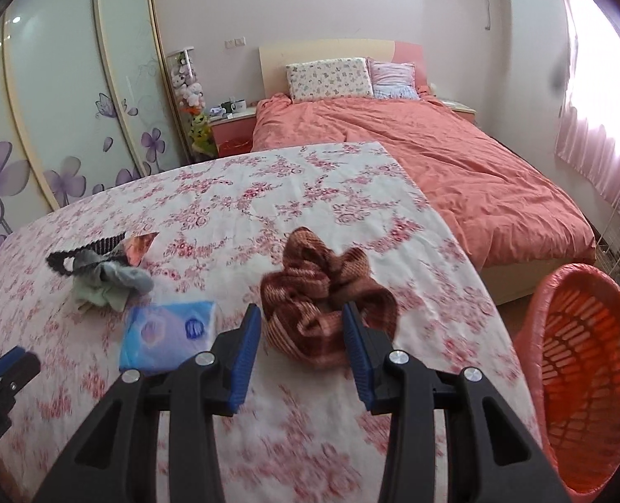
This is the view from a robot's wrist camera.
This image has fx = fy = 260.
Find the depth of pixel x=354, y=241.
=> Pixel x=354, y=241 sits 0.218m from the camera.
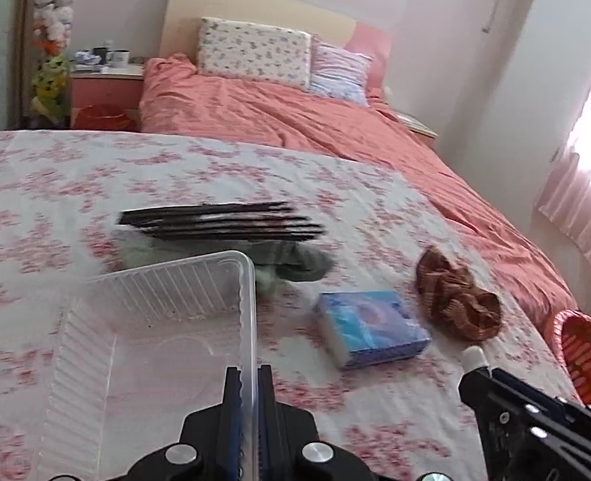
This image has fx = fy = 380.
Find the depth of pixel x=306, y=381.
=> Pixel x=306, y=381 sits 0.216m from the camera.
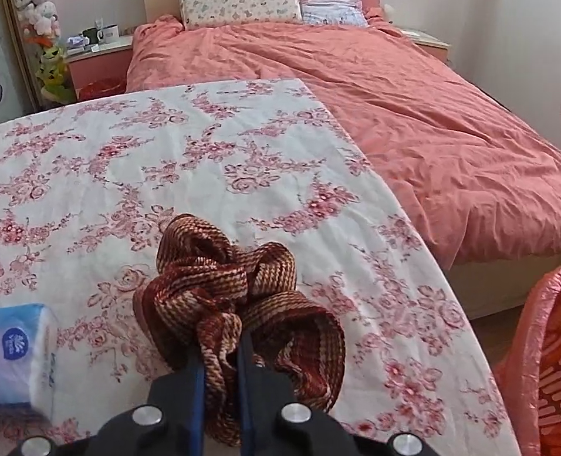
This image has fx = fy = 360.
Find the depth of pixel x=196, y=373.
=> Pixel x=196, y=373 sits 0.091m from the camera.
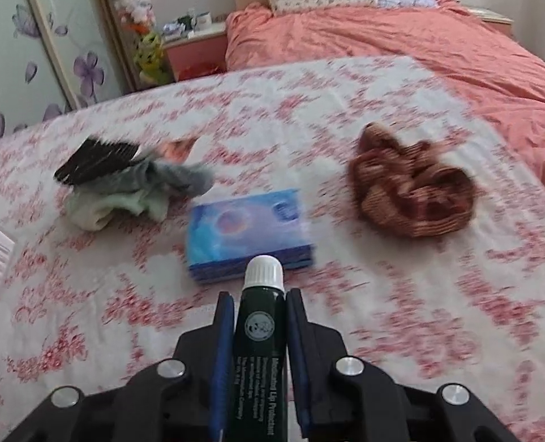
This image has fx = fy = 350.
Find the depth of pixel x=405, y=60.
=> Pixel x=405, y=60 sits 0.428m from the camera.
